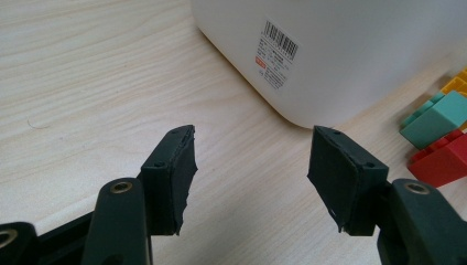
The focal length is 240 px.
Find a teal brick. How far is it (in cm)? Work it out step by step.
Position in the image: (440, 116)
Edge pixels: (424, 104), (446, 132)
Size in the image = sqrt((446 - 424)^2 + (132 - 104)^2) = 36 px
Physical size: about 2.3 cm
Depth = focal length * physical size / size in the image = 240 * 2.3 / 36 = 15.3 cm
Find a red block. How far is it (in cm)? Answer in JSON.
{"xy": [438, 166], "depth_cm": 14.6}
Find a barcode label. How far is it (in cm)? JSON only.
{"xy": [273, 32], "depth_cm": 12.8}
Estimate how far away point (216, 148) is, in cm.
15.7
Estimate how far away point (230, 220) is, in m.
0.133
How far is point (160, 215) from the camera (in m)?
0.073
